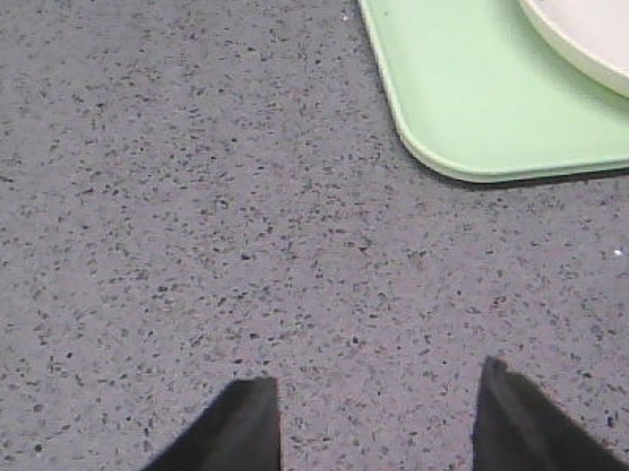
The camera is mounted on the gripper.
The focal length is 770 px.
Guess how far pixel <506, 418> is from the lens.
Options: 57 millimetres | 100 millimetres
100 millimetres

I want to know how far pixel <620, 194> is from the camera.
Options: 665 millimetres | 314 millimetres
314 millimetres

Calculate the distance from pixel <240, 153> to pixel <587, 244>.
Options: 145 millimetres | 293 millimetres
145 millimetres

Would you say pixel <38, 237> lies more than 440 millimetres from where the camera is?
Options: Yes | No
No

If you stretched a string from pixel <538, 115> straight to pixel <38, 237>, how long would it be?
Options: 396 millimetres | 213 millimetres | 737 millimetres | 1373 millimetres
213 millimetres

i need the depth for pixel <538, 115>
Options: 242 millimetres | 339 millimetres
339 millimetres

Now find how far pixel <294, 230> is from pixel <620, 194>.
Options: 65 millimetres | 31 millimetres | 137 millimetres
137 millimetres

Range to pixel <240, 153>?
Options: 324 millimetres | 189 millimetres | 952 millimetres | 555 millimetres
324 millimetres

